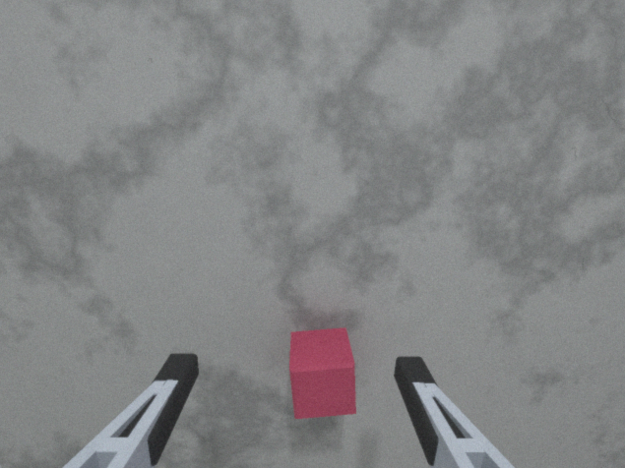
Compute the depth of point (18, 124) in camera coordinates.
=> The camera is 12.2cm from point (18, 124).
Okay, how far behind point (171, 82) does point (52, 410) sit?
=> Depth difference is 4.4cm.
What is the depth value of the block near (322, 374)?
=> I'd say 12.8cm.
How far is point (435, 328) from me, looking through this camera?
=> Depth: 15.7cm.
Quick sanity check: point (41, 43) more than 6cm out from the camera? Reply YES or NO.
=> YES
